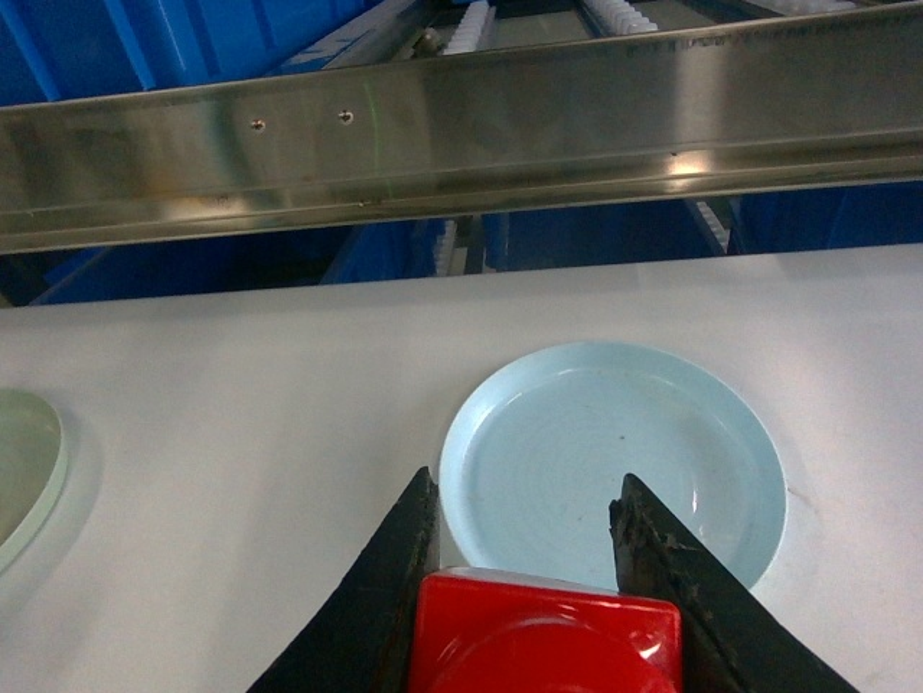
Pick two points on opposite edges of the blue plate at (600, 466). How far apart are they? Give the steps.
True size ≈ 18.5 cm
Edge pixels: (440, 466), (780, 466)
Size in the image = 780 - 440 = 340 px
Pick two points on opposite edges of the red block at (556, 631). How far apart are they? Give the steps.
True size ≈ 3.3 cm
Edge pixels: (414, 631), (681, 631)
Size in the image = 681 - 414 = 267 px
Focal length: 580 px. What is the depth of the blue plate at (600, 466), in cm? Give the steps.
Distance = focal length × true size / size in the image = 580 × 18.5 / 340 = 31.6 cm
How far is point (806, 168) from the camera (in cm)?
37.2
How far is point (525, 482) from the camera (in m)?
0.333
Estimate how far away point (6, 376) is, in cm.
45.9
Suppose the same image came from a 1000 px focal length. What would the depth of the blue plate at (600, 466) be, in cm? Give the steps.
Distance = focal length × true size / size in the image = 1000 × 18.5 / 340 = 54.4 cm
